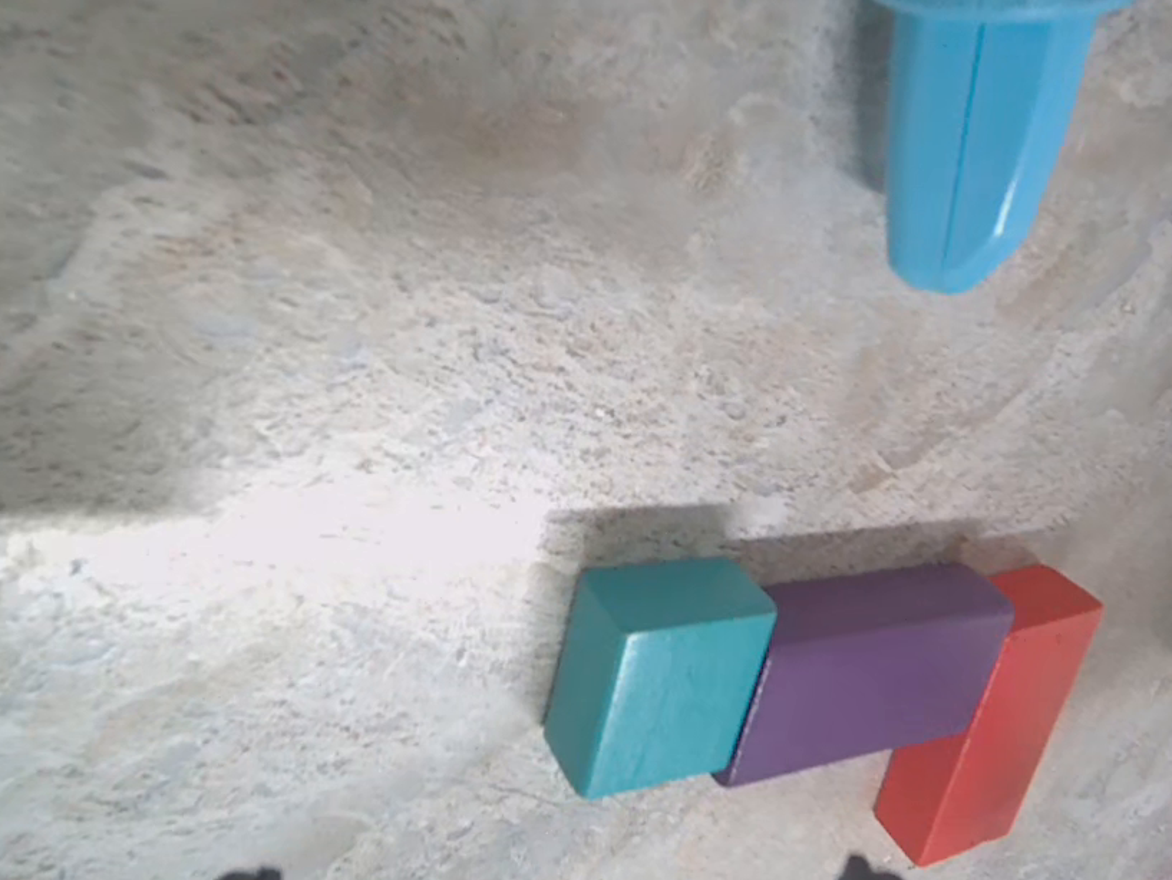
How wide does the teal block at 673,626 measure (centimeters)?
3.1 cm
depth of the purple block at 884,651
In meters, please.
0.164 m
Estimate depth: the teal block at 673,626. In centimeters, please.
14.0 cm
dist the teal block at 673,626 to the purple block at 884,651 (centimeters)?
4.7 cm
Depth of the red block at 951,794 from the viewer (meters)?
0.197 m
